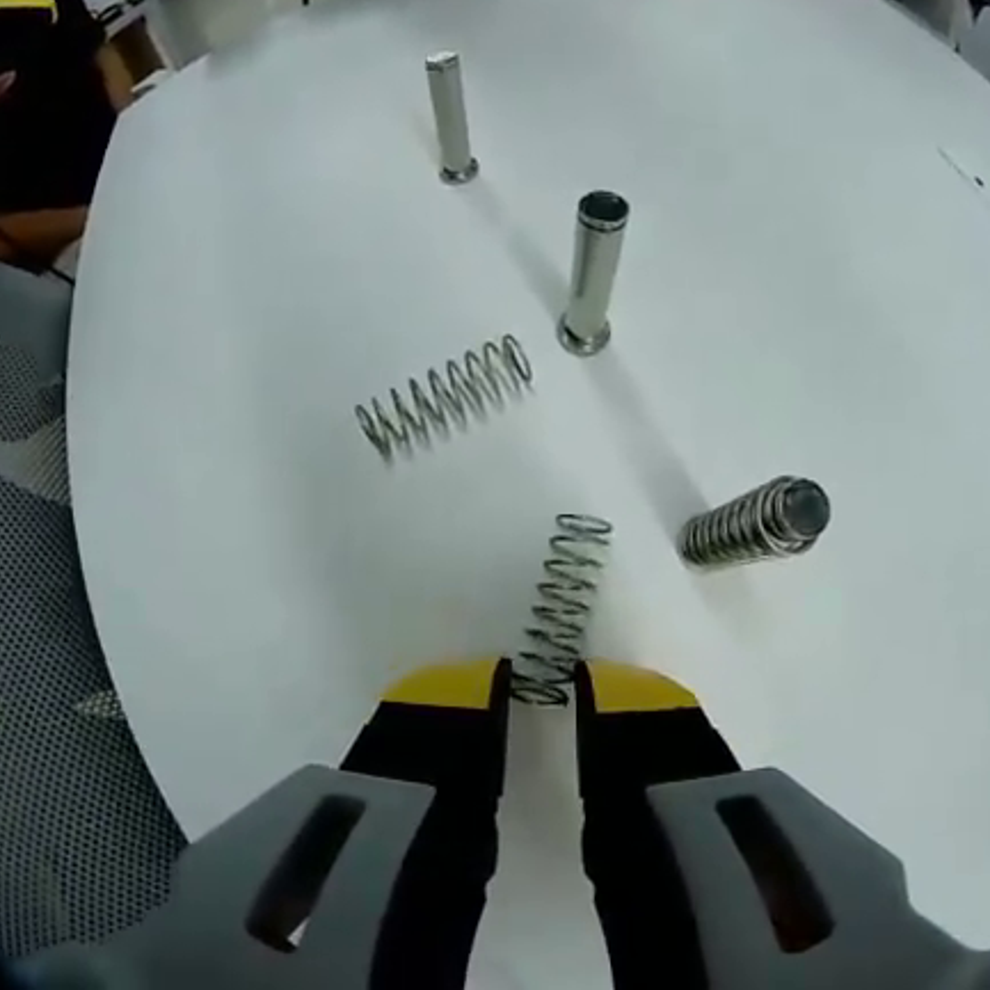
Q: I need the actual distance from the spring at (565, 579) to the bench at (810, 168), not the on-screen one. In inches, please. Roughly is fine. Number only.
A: 9
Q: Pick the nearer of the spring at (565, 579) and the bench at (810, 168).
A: spring
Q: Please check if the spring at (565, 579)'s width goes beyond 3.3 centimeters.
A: no
